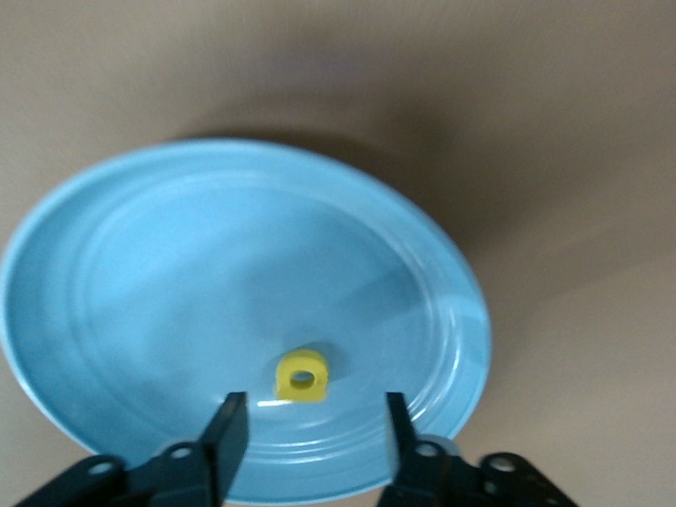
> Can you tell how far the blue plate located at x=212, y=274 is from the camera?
Approximately 0.168 m.
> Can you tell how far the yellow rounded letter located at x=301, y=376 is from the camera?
Approximately 0.192 m.
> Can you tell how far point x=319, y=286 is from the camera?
Approximately 0.170 m.
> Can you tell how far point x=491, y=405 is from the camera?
Approximately 0.215 m.
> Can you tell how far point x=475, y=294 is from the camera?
Approximately 0.149 m.
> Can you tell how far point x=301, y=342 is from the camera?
Approximately 0.185 m.
